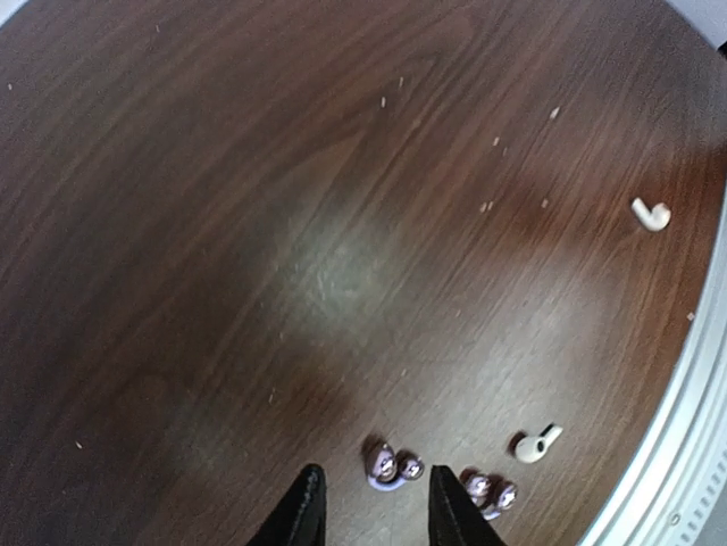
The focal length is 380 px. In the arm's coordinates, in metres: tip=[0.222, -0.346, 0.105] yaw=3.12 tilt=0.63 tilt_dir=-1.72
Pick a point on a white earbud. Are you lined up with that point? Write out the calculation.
White earbud: pixel (531, 448)
Going straight down, the gripper lands at: (360, 426)
Offset right in the image ≈ 0.090 m
Offset up in the image ≈ -0.016 m
Image right, in the arm's axes = (cos(yaw), sin(yaw)) = (cos(3.12), sin(3.12)) = (-1.000, 0.022)
Image up, in the arm's axes = (-sin(yaw), cos(yaw)) = (-0.022, -1.000)
Move = offset right · image right + offset up · image up = 0.090 · (-1.000, 0.022) + (-0.016) · (-0.022, -1.000) = (-0.090, 0.018) m
Target = tip + move = (0.222, -0.346) + (-0.090, 0.018) = (0.132, -0.328) m
Length of the move = √((-0.090)² + 0.018²) = 0.092 m
Lined up (within 0.02 m)? 0.092 ≥ 0.02, so no
